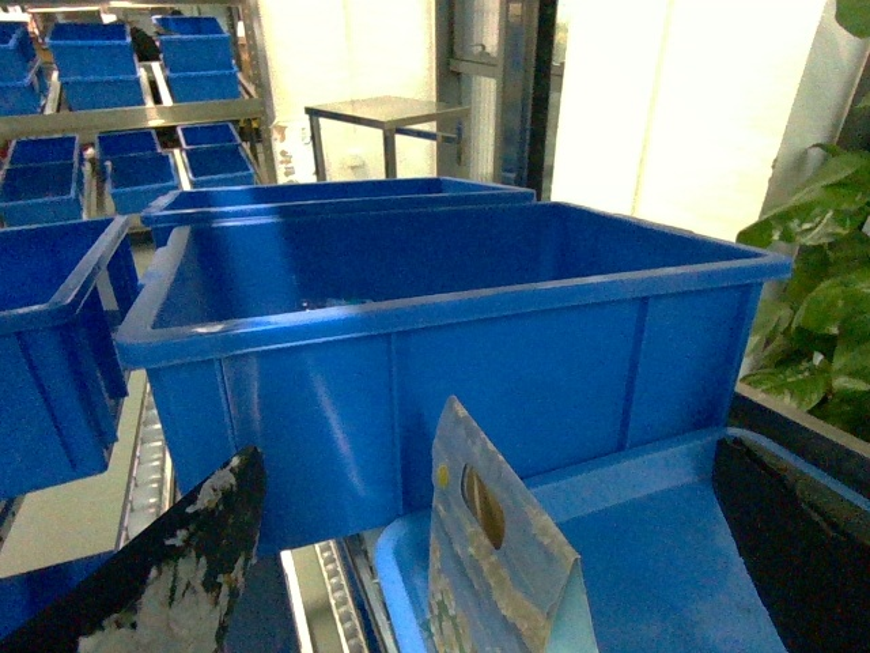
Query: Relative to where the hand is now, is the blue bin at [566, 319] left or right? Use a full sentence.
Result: With the gripper as reference, the blue bin at [566, 319] sits to the right.
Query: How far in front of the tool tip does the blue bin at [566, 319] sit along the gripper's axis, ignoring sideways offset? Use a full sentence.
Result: The forward distance from the fingertips along the approach axis to the blue bin at [566, 319] is 25.0 centimetres.
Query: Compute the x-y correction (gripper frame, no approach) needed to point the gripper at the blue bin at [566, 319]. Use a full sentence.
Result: To center the blue bin at [566, 319] on the tool axis, the gripper moves 7.2 centimetres to the right and 10.9 centimetres down.
